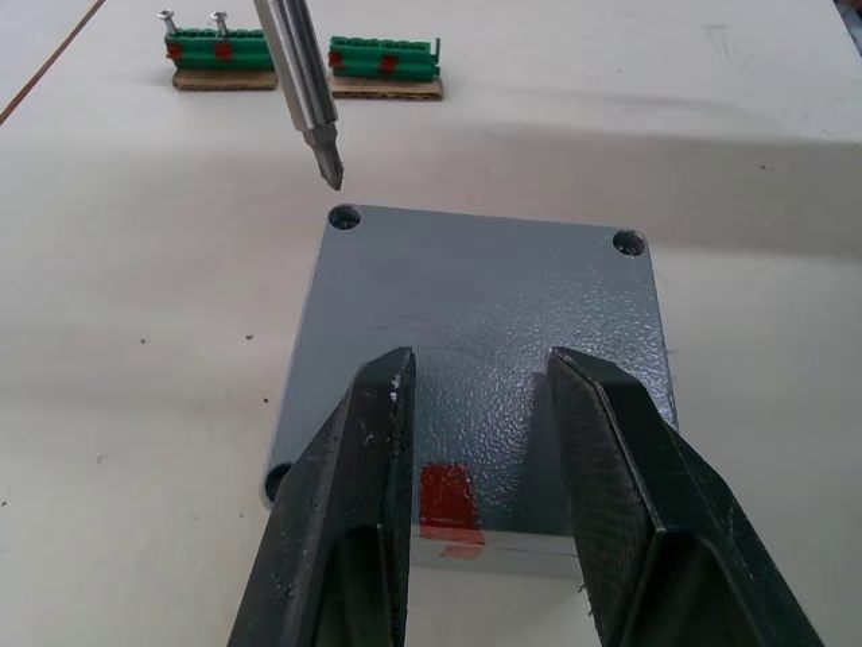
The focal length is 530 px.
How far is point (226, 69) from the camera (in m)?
0.236
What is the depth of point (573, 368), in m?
0.088
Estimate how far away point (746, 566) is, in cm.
5.5
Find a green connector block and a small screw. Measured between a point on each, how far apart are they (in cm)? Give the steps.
Green connector block: at (354, 57), depth ≈ 23.1 cm
Small screw: at (166, 19), depth ≈ 21.9 cm
Difference in the image plane ≈ 7.9 cm
Depth difference = 23.1 − 21.9 = 1.2 cm
Distance = √(difference in the image plane² + depth difference²) = √(7.9² + 1.2²) = 8.0 cm
